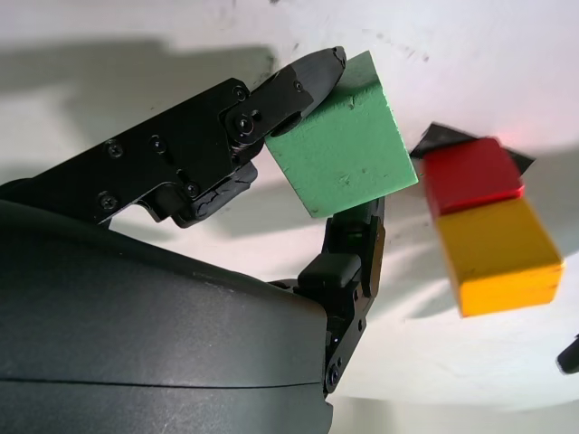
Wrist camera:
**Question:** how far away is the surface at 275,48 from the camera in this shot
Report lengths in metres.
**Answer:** 0.184m or so.

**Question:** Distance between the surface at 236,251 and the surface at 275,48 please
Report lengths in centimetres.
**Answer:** Close to 18.2cm.

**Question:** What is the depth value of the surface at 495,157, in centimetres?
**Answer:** It's about 21.2cm away.

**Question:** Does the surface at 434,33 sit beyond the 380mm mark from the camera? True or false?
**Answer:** False.

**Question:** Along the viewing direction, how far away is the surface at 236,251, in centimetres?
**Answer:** 31.6cm or so.

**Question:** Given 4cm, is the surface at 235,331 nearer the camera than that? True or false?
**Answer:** False.

